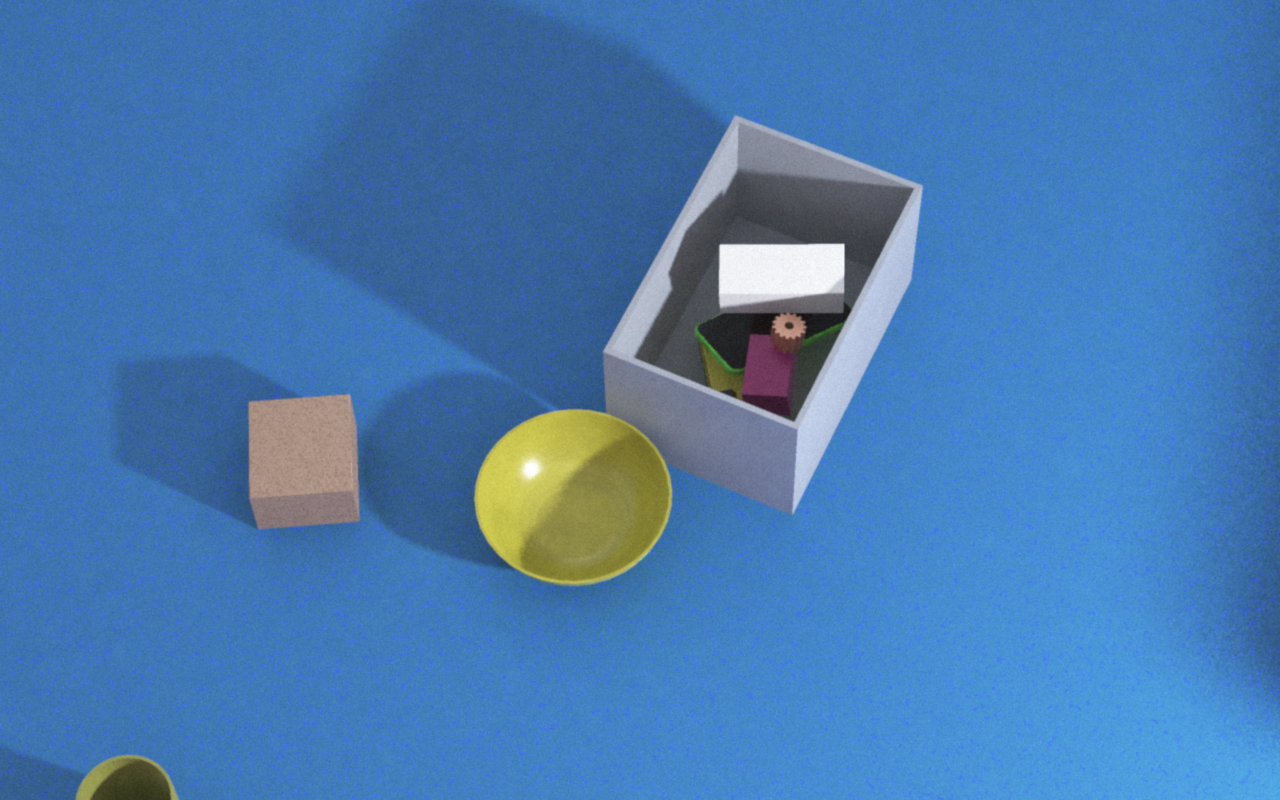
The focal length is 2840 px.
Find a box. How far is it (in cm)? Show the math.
Pixel: (303, 461)
Edges: (298, 398), (307, 524)
Size in the image = sqrt((307 - 298)^2 + (524 - 398)^2) = 126 px
True size: about 12.4 cm
Depth = focal length * true size / size in the image = 2840 * 12.4 / 126 = 279.5 cm
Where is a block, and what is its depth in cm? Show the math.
Pixel: (769, 376)
Edges: (765, 410), (774, 348)
Size in the image = sqrt((774 - 765)^2 + (410 - 348)^2) = 63 px
True size: about 6.1 cm
Depth = focal length * true size / size in the image = 2840 * 6.1 / 63 = 275.0 cm
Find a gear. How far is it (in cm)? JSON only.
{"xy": [788, 333], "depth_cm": 272.5}
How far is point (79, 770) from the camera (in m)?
2.652
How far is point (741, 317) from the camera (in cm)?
282.5
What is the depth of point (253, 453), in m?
2.743
